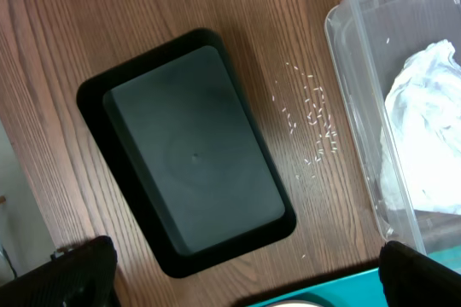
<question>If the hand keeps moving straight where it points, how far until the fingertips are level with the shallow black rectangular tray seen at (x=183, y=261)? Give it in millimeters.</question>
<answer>212 millimeters in the pointing direction.</answer>
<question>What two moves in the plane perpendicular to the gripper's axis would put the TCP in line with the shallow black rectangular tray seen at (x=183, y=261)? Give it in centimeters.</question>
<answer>Move 9.3 centimeters left and 23.4 centimeters down.</answer>
